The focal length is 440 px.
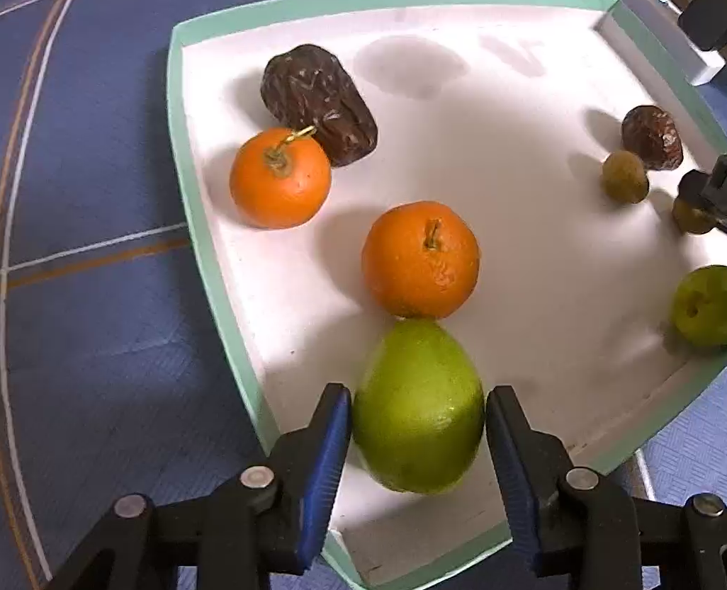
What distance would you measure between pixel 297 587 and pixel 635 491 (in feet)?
0.452

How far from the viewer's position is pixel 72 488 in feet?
0.389

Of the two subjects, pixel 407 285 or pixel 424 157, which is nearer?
pixel 407 285

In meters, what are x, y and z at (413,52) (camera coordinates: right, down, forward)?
(0.024, -0.128, 0.203)

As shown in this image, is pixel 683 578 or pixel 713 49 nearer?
pixel 683 578

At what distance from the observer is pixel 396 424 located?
10.4 cm

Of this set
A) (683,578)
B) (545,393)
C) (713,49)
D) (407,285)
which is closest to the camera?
(683,578)

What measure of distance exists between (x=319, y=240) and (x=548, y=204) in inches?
4.07

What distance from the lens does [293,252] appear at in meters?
0.157

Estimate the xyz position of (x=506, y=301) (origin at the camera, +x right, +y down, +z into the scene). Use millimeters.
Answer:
(55, 3, 162)

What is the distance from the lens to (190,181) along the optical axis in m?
0.135

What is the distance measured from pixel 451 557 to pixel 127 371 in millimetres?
122

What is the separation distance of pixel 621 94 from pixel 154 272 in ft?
0.915

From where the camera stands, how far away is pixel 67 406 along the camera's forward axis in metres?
0.129

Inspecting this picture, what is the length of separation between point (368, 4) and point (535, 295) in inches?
6.48

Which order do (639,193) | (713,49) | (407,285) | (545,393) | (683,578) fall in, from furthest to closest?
(713,49), (639,193), (545,393), (407,285), (683,578)

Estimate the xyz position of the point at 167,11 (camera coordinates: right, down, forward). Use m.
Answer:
(-0.121, -0.163, 0.197)

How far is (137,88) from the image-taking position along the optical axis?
177mm

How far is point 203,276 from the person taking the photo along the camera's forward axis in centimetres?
12.1

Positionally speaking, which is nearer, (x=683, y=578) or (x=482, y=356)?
(x=683, y=578)

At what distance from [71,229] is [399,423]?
151 mm

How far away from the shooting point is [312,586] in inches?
4.74

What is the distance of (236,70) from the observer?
0.183 m
